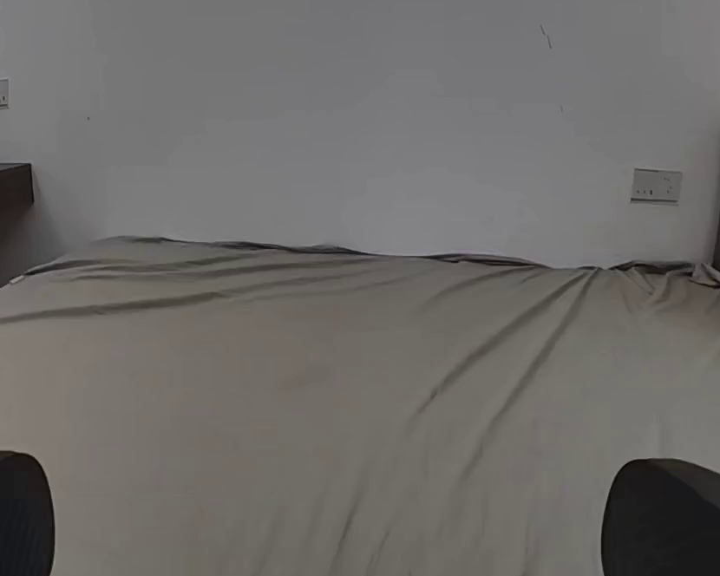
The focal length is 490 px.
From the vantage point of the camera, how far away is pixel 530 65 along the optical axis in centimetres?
121.2

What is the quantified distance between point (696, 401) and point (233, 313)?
879mm

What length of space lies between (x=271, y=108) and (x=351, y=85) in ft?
0.77

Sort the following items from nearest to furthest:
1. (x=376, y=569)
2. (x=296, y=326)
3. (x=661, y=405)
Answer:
(x=376, y=569), (x=661, y=405), (x=296, y=326)

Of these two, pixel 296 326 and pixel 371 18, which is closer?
pixel 296 326

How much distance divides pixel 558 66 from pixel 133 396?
1.29m

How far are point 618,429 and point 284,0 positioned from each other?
1.27 m

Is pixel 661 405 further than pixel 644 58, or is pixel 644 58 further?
pixel 644 58

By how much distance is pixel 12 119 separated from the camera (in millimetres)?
1337

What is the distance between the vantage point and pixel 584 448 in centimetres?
62.0

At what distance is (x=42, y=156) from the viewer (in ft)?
4.52

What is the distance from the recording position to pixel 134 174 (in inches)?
54.50

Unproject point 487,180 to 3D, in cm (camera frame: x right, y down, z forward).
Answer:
(36.0, -29.5, 133.5)

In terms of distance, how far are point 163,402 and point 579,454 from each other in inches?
23.12

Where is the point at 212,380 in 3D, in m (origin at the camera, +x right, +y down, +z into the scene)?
(-0.230, 0.150, 0.753)

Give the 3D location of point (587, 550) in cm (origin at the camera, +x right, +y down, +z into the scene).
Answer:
(24.3, 28.7, 45.2)

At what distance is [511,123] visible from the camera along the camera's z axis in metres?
1.27

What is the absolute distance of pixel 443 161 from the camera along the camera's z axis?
1323mm

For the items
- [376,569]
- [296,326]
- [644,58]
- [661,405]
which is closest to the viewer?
[376,569]

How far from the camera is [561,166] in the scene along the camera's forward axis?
1.31 metres

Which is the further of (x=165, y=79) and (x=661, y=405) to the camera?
(x=165, y=79)

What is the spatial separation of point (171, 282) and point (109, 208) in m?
0.52

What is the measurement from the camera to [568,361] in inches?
33.53
